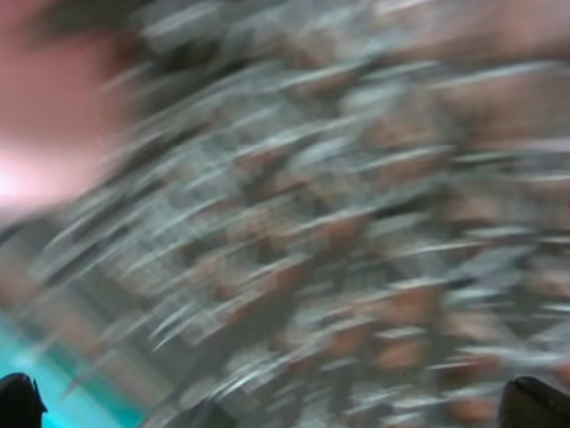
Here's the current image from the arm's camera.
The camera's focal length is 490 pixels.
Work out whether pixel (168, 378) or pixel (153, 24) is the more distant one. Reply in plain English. Probably pixel (168, 378).
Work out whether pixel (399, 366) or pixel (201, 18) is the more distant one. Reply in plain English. Probably pixel (399, 366).
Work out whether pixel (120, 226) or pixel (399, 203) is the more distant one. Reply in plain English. Probably pixel (120, 226).
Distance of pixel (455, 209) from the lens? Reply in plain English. About 23.1 cm.
